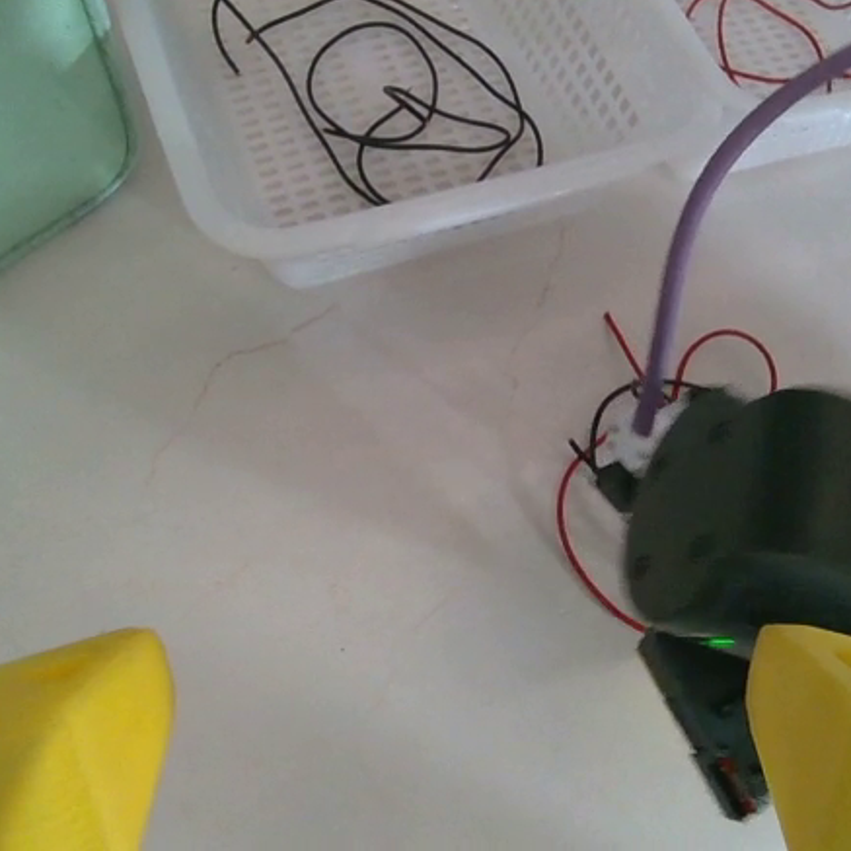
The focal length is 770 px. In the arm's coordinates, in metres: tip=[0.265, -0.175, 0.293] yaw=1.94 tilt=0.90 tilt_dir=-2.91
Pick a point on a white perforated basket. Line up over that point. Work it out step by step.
White perforated basket: at (626, 90)
Going straight down, the gripper lands at: (359, 726)
Offset right in the image ~ 0.130 m
Offset up in the image ~ 0.319 m
Image right, in the arm's axes = (cos(yaw), sin(yaw)) = (cos(1.94), sin(1.94)) = (-0.361, 0.933)
Image up, in the arm's axes = (-sin(yaw), cos(yaw)) = (-0.933, -0.361)
Move = offset right * image right + offset up * image up = 0.130 * (-0.361, 0.933) + 0.319 * (-0.933, -0.361) = (-0.345, 0.006) m
Goal = tip + move = (0.265, -0.175) + (-0.345, 0.006) = (-0.080, -0.169) m
Length of the move = sqrt((-0.345)**2 + 0.006**2) = 0.345 m
Already lined up (within 0.02 m)? 0.345 >= 0.02, so no
